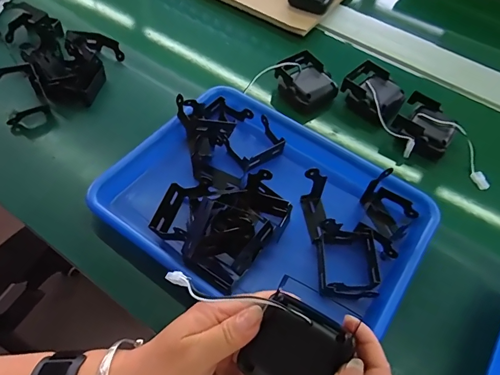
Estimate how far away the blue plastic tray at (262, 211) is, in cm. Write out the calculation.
Endpoints: (102, 173), (390, 322)
Actual size ≈ 36.2 cm
Apparent size = √((390 − 102)² + (322 − 173)²) = 324 px
Focal length ≈ 380 px
Depth = focal length × actual size / apparent size = 380 × 36.2 / 324 = 42.5 cm
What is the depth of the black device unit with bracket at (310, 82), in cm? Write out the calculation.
Endpoints: (286, 58), (321, 109)
Actual size ≈ 9.2 cm
Apparent size = √((321 − 286)² + (109 − 58)²) = 62 px
Depth = focal length × actual size / apparent size = 380 × 9.2 / 62 = 56.4 cm
